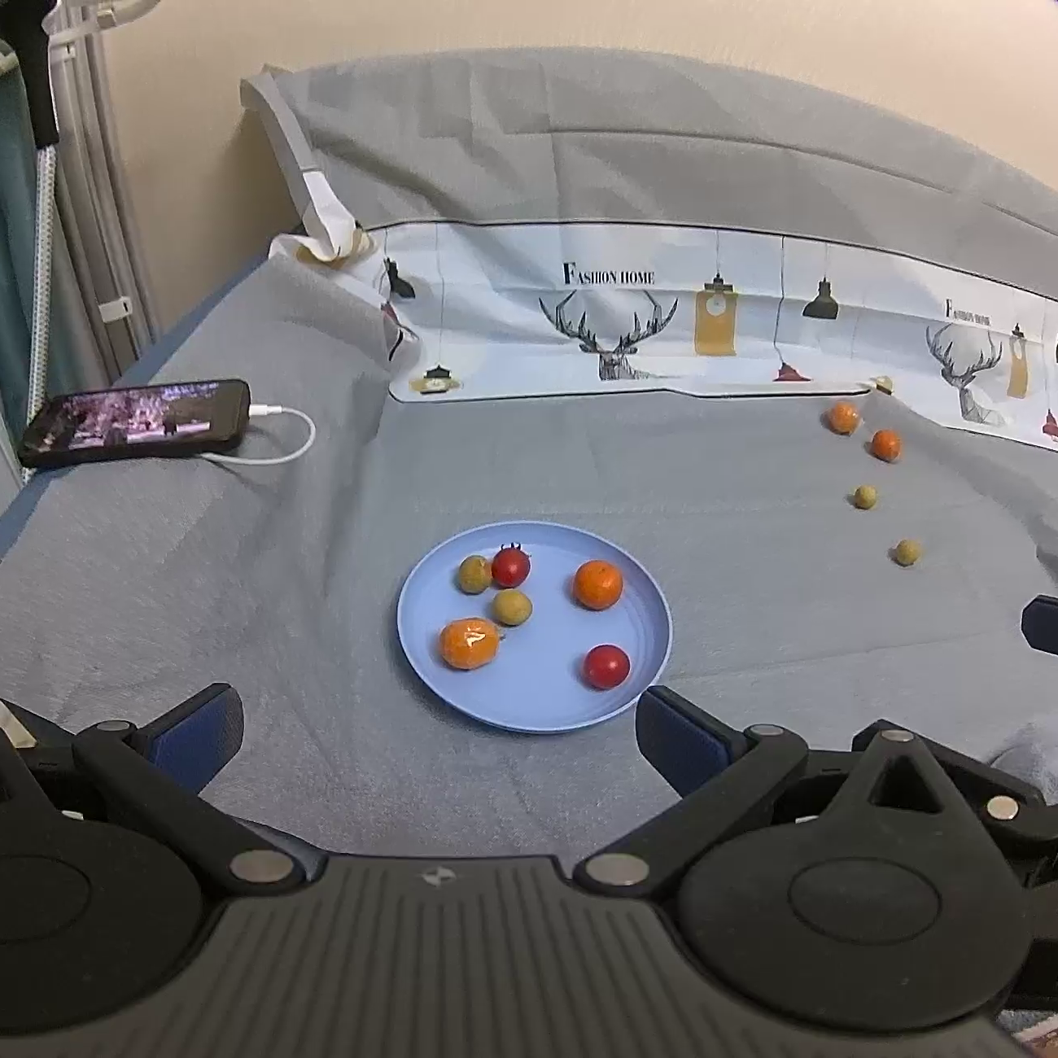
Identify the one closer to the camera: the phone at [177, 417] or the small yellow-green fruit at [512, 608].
the phone
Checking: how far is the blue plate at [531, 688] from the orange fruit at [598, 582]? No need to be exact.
0.10 m
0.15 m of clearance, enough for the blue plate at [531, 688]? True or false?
false
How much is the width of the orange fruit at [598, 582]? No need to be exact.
0.04 m
